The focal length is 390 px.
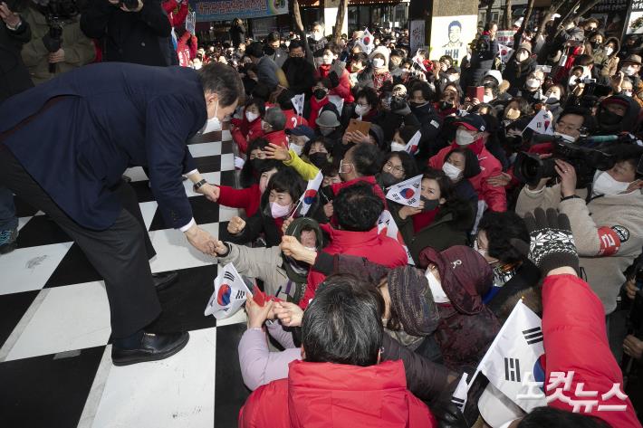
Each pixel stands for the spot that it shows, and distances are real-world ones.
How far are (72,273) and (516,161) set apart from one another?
99.2 inches

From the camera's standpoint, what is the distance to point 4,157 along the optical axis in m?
1.36

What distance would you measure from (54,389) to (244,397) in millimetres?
789

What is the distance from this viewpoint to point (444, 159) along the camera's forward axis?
8.55 feet

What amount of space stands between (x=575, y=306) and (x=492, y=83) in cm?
417

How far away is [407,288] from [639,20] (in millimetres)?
9354

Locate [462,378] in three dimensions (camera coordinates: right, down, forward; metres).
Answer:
(0.38, 0.44, 1.06)

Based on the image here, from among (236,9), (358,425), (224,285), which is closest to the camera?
(358,425)

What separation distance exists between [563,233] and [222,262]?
1.28 meters

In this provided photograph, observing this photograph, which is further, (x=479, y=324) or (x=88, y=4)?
(x=88, y=4)

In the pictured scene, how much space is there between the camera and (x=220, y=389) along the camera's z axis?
1613 millimetres

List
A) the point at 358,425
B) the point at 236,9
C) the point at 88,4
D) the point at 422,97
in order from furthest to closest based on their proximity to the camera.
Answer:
1. the point at 236,9
2. the point at 422,97
3. the point at 88,4
4. the point at 358,425

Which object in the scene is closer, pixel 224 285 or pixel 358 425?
pixel 358 425

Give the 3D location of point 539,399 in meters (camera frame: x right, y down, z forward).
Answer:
(0.52, 0.44, 0.94)

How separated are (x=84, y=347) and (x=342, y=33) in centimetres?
1258

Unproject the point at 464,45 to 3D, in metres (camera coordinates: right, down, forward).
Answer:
(3.17, -3.75, 8.77)

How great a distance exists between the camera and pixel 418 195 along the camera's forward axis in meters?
2.09

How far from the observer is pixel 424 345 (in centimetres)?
125

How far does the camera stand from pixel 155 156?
141cm

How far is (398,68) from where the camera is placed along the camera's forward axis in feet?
18.9

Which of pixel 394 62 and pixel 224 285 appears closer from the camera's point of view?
pixel 224 285

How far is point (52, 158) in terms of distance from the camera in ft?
4.47

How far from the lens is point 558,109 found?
3.83m
